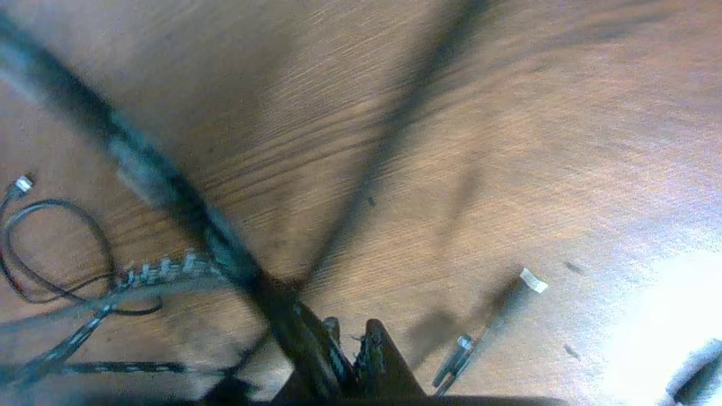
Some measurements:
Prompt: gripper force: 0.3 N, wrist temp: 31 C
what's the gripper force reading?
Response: The gripper force reads 0.3 N.

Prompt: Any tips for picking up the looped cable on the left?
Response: Grip it gently and lift slowly so it doesn't snag on the things next to it.

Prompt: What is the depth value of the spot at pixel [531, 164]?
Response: ~22.5 cm

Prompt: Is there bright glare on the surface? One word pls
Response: Yes

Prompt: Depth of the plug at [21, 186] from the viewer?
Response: ~40.0 cm

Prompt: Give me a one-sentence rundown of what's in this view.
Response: A brown wood-grain surface with a looped dark cable on the left, a connector with a light tip at lower right, and a blurry dark bar crossing close to the camera.

